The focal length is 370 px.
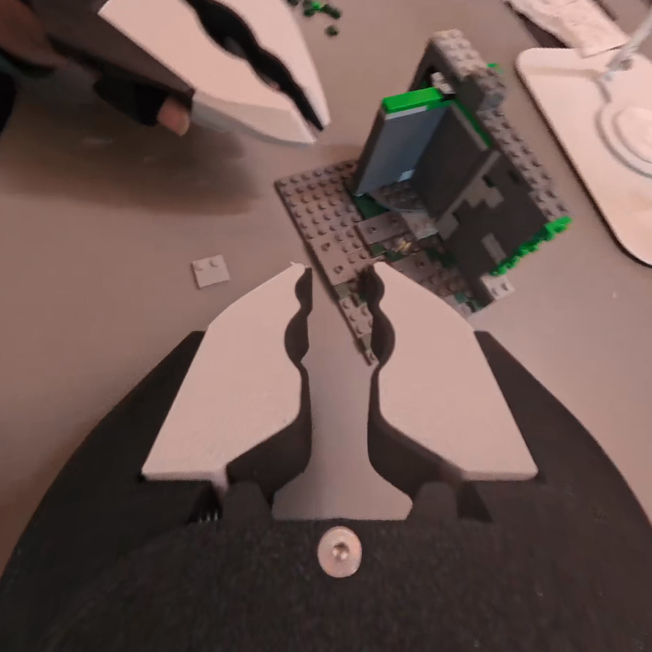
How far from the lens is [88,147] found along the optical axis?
0.707ft

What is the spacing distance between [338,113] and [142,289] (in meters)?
0.18

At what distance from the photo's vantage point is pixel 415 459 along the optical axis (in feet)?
0.23

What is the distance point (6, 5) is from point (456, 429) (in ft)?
0.80

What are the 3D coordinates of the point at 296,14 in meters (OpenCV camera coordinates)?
(-0.024, -0.255, 0.280)

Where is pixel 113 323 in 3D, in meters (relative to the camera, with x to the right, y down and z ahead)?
(-0.105, -0.003, 0.189)

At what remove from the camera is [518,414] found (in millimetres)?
74

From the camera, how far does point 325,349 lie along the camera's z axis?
7.96 inches

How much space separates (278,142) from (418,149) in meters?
0.09

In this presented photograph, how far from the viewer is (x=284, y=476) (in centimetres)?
7.7

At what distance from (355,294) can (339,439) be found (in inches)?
3.06

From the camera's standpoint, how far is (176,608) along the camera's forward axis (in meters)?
0.05

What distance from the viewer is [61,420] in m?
0.17

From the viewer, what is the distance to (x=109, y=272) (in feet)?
0.64

